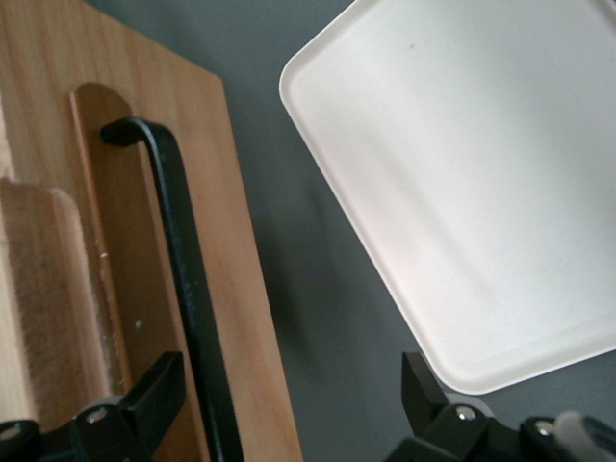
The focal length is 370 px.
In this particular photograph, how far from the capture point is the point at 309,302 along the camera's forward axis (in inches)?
16.29

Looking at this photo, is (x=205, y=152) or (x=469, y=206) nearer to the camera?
(x=205, y=152)

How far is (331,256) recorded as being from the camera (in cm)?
39.9

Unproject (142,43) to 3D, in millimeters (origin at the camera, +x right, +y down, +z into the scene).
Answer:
(-91, -101, 198)

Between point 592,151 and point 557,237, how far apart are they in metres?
0.074

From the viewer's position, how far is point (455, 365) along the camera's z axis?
35.2 cm

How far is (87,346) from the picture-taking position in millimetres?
142

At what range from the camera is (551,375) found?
0.320 metres

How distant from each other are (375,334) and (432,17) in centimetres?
31.3

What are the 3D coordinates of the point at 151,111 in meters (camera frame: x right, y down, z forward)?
(-0.084, -0.063, 0.192)

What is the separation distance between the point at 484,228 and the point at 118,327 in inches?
11.95

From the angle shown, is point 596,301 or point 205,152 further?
point 596,301

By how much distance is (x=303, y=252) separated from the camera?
1.355 ft

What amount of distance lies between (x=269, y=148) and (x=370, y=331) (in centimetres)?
22.9

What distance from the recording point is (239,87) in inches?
17.16

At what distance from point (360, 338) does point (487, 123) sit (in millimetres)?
243

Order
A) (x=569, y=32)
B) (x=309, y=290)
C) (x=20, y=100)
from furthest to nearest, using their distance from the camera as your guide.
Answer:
(x=309, y=290)
(x=569, y=32)
(x=20, y=100)

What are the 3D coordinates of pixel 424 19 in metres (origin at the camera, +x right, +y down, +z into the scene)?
(0.106, -0.200, 0.347)

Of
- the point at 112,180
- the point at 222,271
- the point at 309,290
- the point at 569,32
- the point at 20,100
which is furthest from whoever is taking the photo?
the point at 309,290

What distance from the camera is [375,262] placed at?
378 mm

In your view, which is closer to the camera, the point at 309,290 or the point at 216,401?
the point at 216,401

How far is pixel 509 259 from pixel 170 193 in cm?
29.8

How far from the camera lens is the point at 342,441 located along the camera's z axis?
407 millimetres
